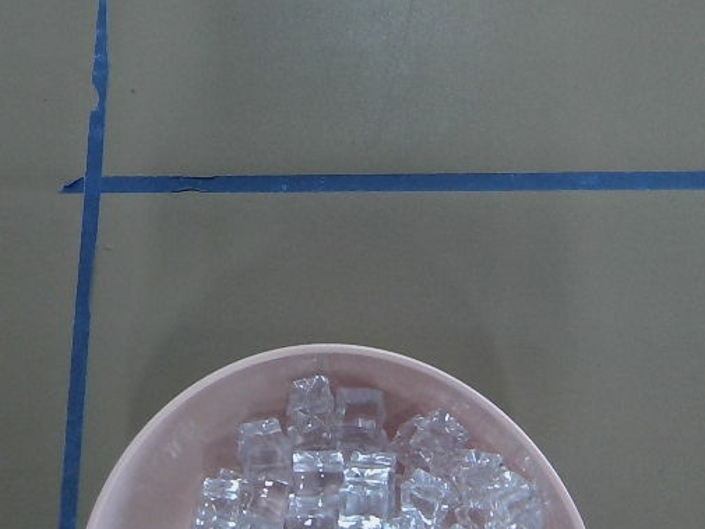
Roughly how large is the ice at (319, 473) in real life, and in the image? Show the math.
Actual span ≈ 2.3 cm
Endpoints: (293, 473), (342, 473)
Span in pixels = 342 - 293 = 49 px
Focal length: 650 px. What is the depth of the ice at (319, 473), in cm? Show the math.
Depth = focal length × actual span / span in pixels = 650 × 2.3 / 49 = 30.5 cm
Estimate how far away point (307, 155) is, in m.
0.376
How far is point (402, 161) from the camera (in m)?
0.371
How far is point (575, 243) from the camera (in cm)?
35.5
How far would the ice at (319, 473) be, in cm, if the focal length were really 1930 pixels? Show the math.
Depth = focal length × actual span / span in pixels = 1930 × 2.3 / 49 = 90.6 cm
